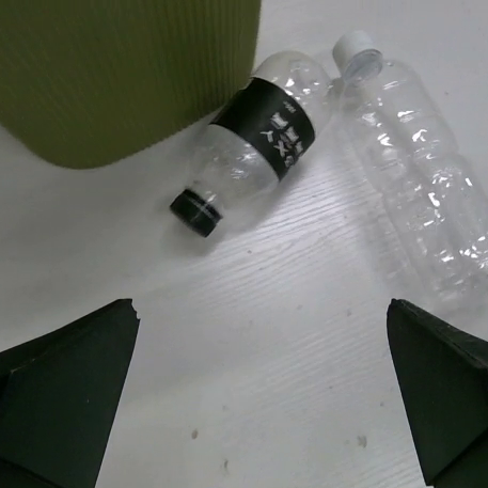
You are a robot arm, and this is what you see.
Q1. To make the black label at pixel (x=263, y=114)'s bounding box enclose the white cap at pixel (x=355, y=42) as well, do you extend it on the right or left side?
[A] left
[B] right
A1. [B]

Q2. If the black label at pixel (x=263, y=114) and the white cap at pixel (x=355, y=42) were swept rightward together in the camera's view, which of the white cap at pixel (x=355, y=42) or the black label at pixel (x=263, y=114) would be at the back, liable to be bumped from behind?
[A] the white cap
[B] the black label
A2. [B]

